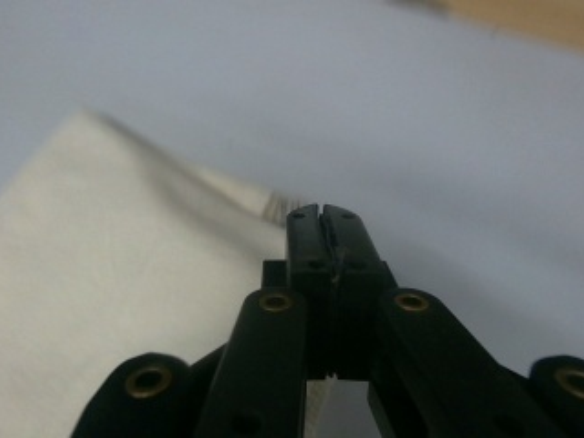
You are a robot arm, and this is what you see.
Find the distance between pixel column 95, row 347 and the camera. 148 mm
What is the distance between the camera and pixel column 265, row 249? 160 mm
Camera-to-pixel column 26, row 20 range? 223 mm
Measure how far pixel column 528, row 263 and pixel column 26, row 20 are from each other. 285 mm
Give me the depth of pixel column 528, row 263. 152 mm
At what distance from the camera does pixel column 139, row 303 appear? 154 mm
